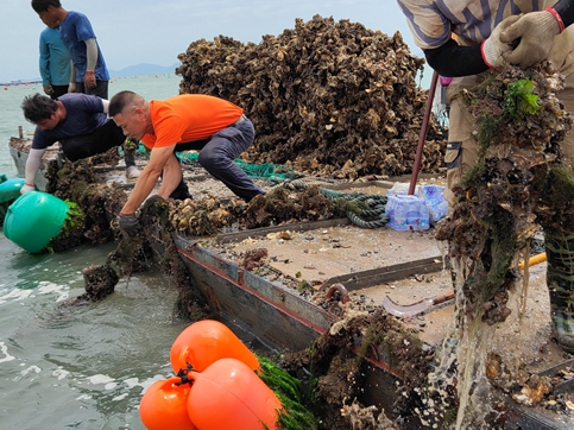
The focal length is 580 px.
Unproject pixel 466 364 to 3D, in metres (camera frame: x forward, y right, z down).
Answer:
(2.41, 0.75, 0.62)

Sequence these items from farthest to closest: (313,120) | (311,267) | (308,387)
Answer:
(313,120) → (311,267) → (308,387)

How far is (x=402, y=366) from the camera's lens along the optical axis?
9.20ft

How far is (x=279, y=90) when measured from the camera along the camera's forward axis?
965 centimetres

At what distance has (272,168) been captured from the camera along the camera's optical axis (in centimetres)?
883

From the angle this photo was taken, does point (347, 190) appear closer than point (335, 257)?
No

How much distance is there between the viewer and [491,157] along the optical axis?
2.24 meters

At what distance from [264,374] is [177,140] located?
120 inches

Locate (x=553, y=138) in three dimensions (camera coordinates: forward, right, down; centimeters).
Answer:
(235, 111, -32)

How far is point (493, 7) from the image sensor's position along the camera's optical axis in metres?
2.50

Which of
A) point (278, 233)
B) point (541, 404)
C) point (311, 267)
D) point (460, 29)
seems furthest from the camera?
point (278, 233)

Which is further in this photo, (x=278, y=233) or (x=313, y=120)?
(x=313, y=120)

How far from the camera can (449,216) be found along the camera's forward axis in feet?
7.85

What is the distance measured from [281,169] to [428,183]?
2.57m

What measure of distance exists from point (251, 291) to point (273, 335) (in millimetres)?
365

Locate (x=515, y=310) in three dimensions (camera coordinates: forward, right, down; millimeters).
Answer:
(3208, 1282, 538)

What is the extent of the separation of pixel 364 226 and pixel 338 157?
2990 mm

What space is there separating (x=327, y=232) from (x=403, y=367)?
2679mm

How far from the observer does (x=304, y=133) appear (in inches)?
353

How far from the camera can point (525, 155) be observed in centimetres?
222

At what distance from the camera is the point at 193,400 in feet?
9.54

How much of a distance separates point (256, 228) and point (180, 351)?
90.6 inches

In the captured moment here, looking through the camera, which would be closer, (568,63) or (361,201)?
(568,63)
